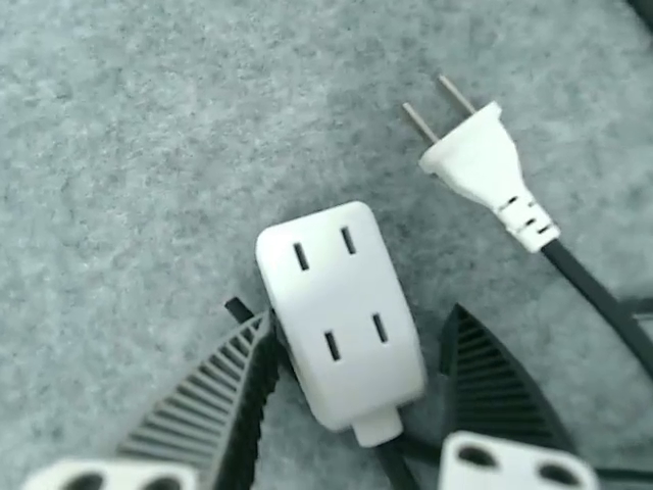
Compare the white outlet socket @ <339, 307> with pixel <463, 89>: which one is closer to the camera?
the white outlet socket @ <339, 307>

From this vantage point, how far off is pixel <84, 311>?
14.5 cm

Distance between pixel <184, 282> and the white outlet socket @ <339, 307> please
5.3 cm

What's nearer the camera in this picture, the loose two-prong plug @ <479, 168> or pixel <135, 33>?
the loose two-prong plug @ <479, 168>

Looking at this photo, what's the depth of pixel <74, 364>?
14.2 cm

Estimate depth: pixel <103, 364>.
14.0 cm

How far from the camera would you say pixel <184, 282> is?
14.1 cm

